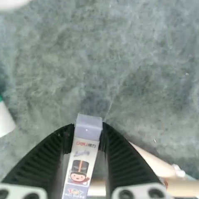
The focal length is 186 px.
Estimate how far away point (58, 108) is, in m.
0.134
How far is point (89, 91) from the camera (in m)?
0.129
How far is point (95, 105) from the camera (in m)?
0.132
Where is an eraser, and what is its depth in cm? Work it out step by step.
Pixel: (84, 159)
Endpoints: (69, 155), (95, 161)
Apparent size = sqrt((95 - 69)^2 + (161 - 155)^2) = 27 px
True size ≈ 1.7 cm
Depth = focal length * true size / apparent size = 186 * 1.7 / 27 = 11.7 cm
